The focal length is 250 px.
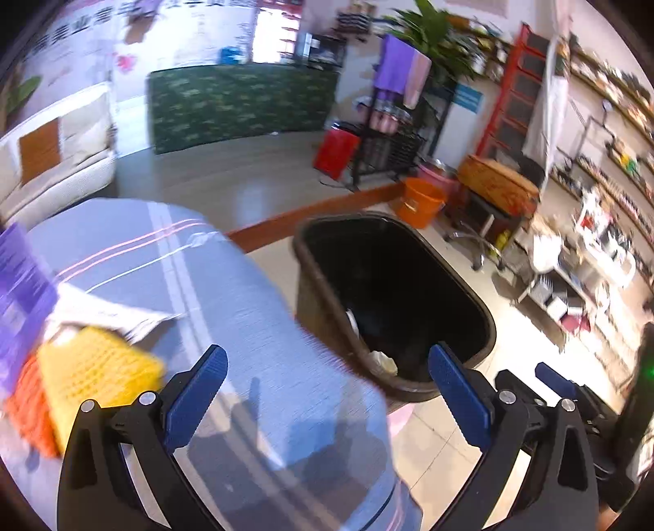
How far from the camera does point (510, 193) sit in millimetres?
1015

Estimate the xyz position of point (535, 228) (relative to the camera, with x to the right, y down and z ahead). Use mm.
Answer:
(1309, -286, 1167)

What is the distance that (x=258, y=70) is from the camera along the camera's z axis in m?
1.530

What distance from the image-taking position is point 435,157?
5.976 ft

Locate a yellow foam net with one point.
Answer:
[97,367]

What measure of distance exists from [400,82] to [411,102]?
201mm

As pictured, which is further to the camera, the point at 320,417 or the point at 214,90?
the point at 214,90

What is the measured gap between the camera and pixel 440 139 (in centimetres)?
171.7

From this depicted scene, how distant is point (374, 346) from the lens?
526 millimetres

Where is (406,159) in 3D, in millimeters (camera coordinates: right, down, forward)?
(593, -866, 1684)

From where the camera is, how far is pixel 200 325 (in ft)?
0.550

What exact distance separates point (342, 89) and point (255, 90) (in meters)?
0.968

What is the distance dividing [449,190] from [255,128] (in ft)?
5.593

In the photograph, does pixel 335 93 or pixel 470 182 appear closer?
pixel 470 182

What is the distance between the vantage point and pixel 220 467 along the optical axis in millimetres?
100

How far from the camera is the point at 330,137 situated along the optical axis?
4.682 ft

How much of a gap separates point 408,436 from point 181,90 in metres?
2.413

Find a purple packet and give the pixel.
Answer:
[20, 294]

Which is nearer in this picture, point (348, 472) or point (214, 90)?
point (348, 472)

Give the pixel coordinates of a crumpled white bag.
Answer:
(382, 361)
